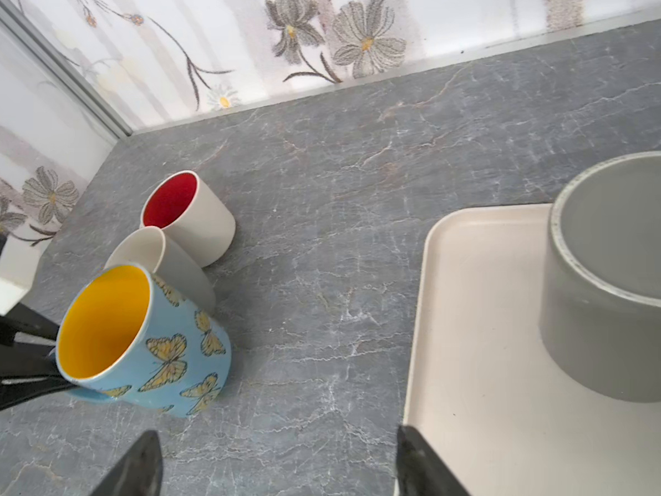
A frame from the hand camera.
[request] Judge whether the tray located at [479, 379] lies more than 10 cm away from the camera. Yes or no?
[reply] Yes.
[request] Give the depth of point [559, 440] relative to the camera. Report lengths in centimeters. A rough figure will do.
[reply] Around 25 cm.
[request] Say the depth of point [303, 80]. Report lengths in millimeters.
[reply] Around 591 mm.
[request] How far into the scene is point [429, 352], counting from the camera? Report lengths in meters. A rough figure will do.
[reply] Around 0.30 m.
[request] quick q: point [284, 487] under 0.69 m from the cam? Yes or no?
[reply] Yes.
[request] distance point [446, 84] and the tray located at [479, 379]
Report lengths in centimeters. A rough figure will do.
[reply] Around 31 cm.
